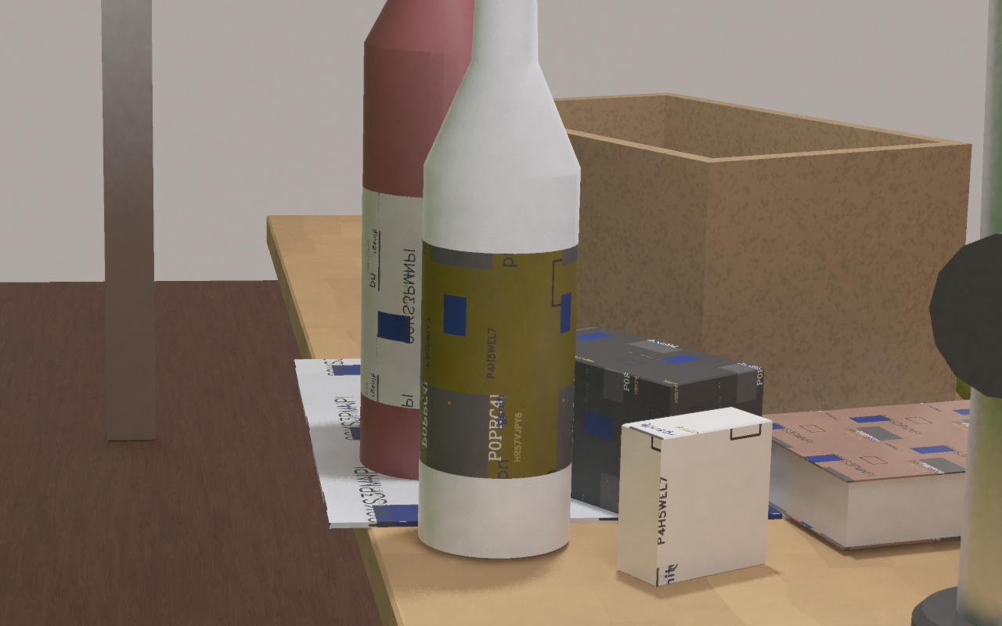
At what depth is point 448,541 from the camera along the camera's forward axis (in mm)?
1084

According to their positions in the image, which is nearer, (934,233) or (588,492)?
(588,492)

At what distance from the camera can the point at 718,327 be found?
1251 millimetres

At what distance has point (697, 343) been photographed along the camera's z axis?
124.9 centimetres

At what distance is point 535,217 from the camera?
1.048 m

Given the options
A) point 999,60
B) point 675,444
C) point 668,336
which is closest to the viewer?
point 999,60

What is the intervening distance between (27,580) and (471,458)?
2.484 metres

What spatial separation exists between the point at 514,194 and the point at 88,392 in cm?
366.2

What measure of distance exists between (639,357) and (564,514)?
11.4cm

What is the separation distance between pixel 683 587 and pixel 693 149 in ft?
1.799

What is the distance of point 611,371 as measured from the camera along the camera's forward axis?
114.5 cm

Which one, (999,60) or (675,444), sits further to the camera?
(675,444)

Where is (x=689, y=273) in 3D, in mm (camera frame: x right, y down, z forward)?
(106, -22, 1250)

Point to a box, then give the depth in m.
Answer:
[693, 495], 1.052 m

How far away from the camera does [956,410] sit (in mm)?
1241

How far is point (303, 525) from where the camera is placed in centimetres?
373.1

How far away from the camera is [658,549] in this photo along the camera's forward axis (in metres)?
1.046

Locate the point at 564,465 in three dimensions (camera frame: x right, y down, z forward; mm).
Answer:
(31, 75, 1090)
